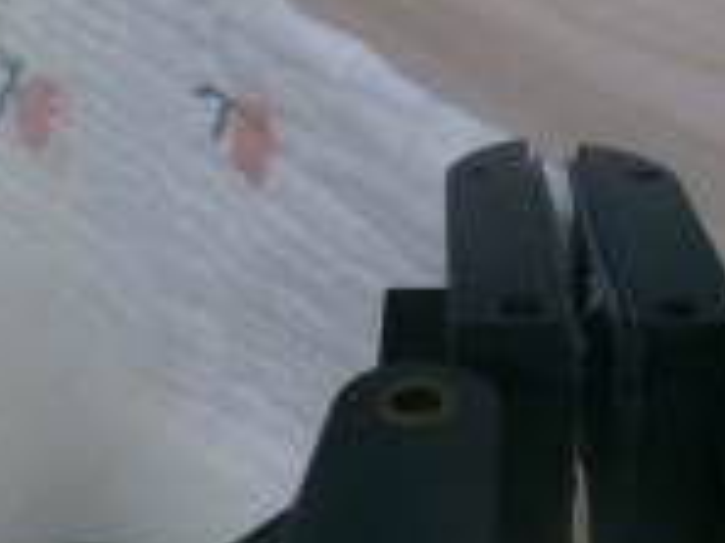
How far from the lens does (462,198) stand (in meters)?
0.094

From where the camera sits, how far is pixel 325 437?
2.68 inches

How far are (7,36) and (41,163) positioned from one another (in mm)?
29

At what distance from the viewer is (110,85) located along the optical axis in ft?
0.674

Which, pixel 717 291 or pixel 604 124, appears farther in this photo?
pixel 604 124

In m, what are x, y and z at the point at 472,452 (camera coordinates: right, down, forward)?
(0.007, 0.011, 0.066)

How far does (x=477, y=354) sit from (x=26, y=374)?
15.0cm

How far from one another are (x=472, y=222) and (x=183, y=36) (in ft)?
0.375

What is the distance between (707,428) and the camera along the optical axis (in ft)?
0.248

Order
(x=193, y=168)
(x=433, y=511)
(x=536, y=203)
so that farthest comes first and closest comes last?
(x=193, y=168) → (x=536, y=203) → (x=433, y=511)

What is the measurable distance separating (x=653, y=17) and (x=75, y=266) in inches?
5.01

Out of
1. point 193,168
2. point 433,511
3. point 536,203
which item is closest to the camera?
point 433,511

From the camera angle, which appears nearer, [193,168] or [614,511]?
[614,511]

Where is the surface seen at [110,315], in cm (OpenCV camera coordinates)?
(-4.7, 0.8, 20.6)

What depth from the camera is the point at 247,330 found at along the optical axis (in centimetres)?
18.8

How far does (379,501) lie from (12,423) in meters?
0.156

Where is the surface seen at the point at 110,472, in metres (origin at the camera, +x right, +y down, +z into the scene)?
(-0.043, 0.034, 0.192)

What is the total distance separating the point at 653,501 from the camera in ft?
0.253

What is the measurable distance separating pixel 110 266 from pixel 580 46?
0.104 metres

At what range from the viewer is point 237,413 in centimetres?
18.8

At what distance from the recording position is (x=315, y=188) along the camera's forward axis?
174 millimetres

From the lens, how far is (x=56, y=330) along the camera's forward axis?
0.211m
